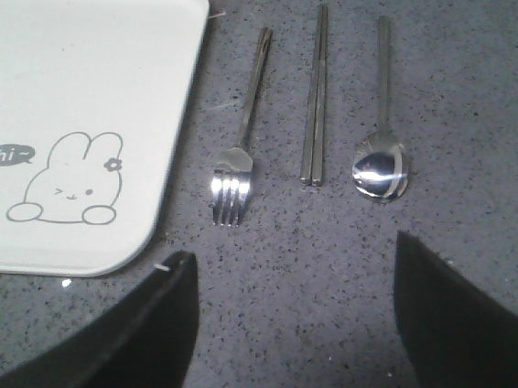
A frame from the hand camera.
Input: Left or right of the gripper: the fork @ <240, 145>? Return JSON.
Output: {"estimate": "left"}
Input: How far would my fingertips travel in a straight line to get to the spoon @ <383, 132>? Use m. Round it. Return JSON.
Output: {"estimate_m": 0.21}
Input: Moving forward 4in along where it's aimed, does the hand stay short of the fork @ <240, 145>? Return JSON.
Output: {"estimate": true}
